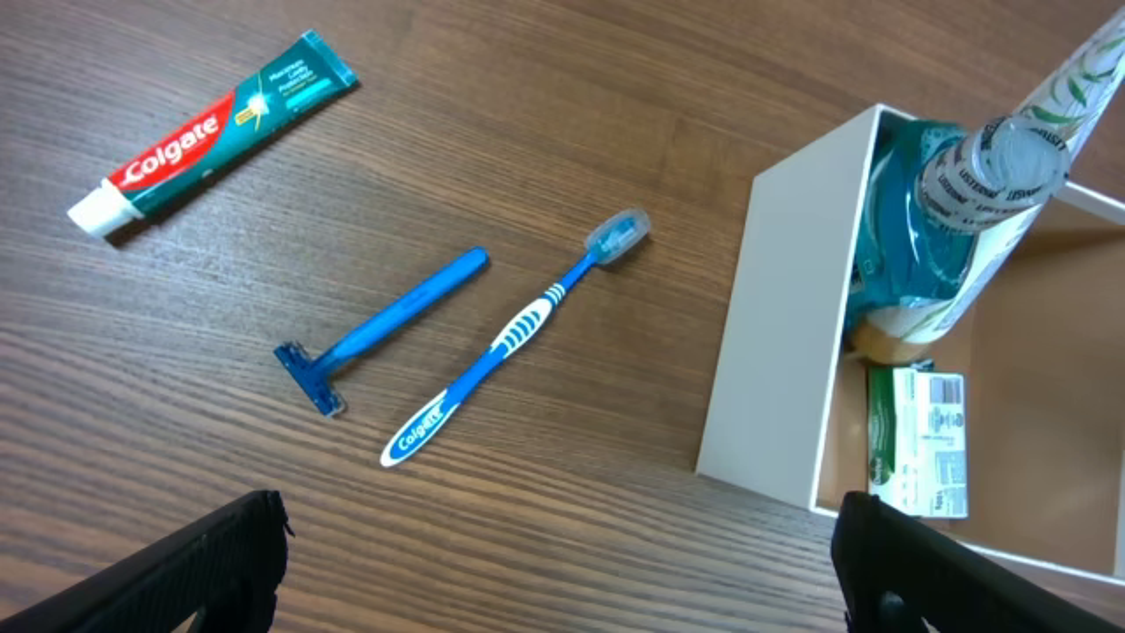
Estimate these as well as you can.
### right or left: where does the blue-and-white toothbrush @ x=623, y=231 have to go to get to the teal toothpaste tube @ x=306, y=78?
Left

### Relative to the teal mouthwash bottle @ x=958, y=181, is the blue-and-white toothbrush @ x=623, y=231 farther from or closer to the camera?
Farther

### What horizontal direction, left or right, takes the teal mouthwash bottle @ x=958, y=181 to the teal toothpaste tube @ x=306, y=78 in this picture?
Left

### Image-space vertical direction of the blue-and-white toothbrush @ x=623, y=231 relative to the teal toothpaste tube @ x=306, y=78: up or down?
Down

### Toward the teal toothpaste tube @ x=306, y=78 in the image: is the teal mouthwash bottle @ x=958, y=181 moved up or down?
Up

